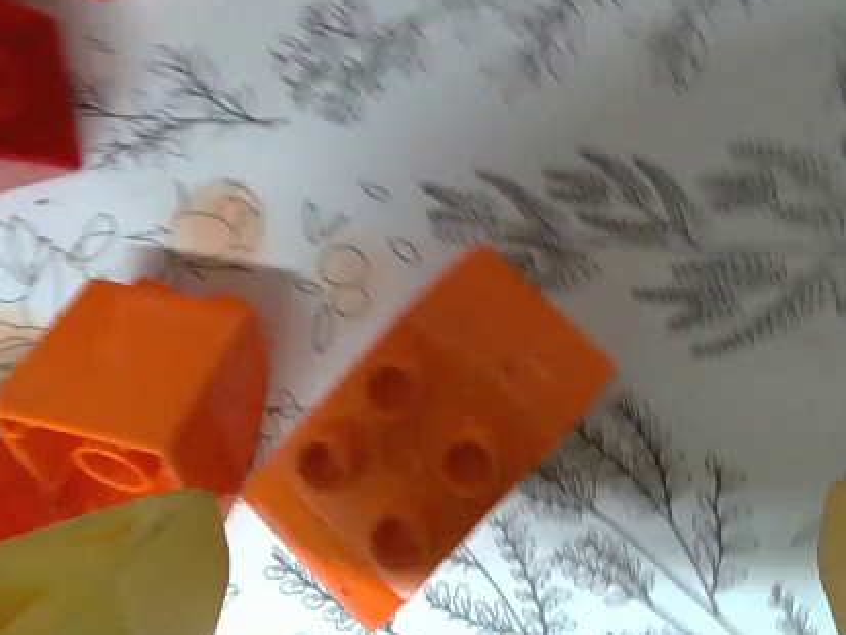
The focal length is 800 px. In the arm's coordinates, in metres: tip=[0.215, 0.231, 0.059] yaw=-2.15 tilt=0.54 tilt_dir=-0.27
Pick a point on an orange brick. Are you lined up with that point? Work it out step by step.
Orange brick: at (427, 435)
Where the gripper would land: (556, 465)
Gap right in the picture ≈ -0.019 m
Gap up in the picture ≈ 0.005 m
Picture right, in the arm's axes = (cos(yaw), sin(yaw)) = (cos(-2.15), sin(-2.15)) = (-0.547, -0.837)
Picture up, in the arm's axes = (-sin(yaw), cos(yaw)) = (0.837, -0.547)
Move = gap right × picture right + gap up × picture up = -0.019 × (-0.547, -0.837) + 0.005 × (0.837, -0.547) = (0.015, 0.013) m
Goal = tip + move = (0.215, 0.231) + (0.015, 0.013) = (0.230, 0.244) m
Distance to move = √(0.015² + 0.013²) = 0.01985 m
Lined up (within 0.02 m)? 0.01985 < 0.02, so yes
